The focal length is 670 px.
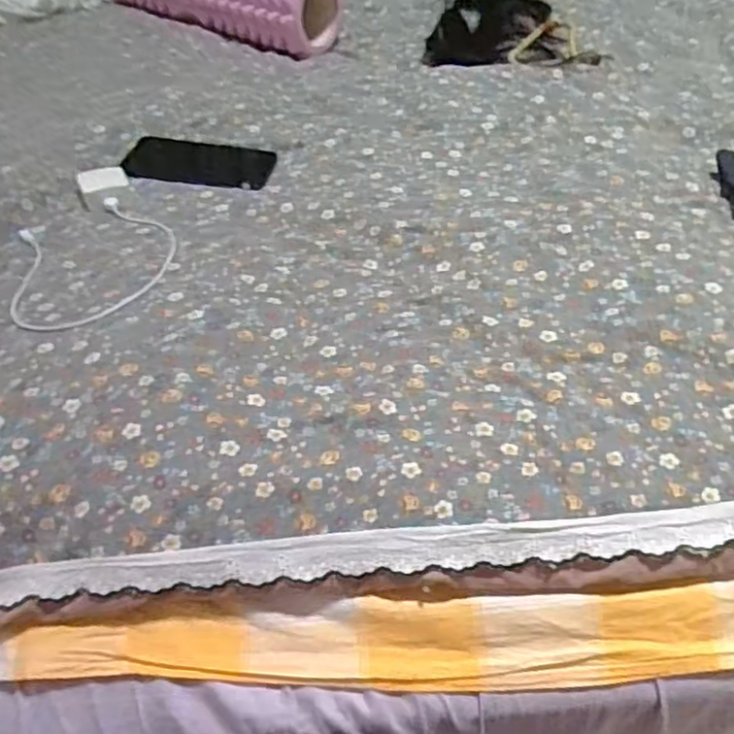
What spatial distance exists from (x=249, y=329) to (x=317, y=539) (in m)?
0.188

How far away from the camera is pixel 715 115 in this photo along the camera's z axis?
2.538ft

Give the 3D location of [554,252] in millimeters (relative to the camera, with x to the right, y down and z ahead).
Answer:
(165, -100, 593)

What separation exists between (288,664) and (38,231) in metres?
0.491

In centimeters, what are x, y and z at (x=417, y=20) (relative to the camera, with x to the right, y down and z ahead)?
(7.9, -53.9, 107.3)

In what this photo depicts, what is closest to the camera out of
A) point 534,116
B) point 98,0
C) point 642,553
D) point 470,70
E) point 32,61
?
point 642,553

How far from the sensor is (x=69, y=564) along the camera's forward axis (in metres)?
0.432

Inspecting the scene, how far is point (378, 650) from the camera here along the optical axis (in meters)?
0.432

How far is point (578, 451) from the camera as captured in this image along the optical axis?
18.01 inches

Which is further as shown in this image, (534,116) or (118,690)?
(534,116)

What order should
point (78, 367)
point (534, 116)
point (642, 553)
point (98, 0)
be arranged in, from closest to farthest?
1. point (642, 553)
2. point (78, 367)
3. point (534, 116)
4. point (98, 0)

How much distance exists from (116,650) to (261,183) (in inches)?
20.27

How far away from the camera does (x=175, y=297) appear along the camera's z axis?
56.1 centimetres

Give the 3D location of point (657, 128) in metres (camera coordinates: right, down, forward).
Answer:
(0.324, -0.265, 0.754)

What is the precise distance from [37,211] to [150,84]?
0.309m

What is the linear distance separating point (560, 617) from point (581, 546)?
0.051m

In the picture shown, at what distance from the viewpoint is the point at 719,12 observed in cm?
102.0

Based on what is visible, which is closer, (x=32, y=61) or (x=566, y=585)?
(x=566, y=585)

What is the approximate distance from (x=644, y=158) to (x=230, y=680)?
2.061 feet

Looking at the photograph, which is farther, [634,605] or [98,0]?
[98,0]

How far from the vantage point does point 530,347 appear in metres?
0.530

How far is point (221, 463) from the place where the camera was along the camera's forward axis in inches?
17.71

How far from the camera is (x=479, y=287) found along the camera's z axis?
0.574 m
